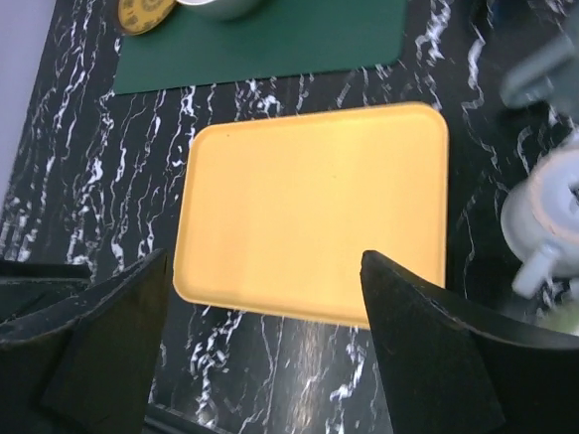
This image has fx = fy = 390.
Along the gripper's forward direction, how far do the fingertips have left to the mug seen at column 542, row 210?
8 cm

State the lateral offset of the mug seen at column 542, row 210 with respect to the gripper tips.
18 cm to the right

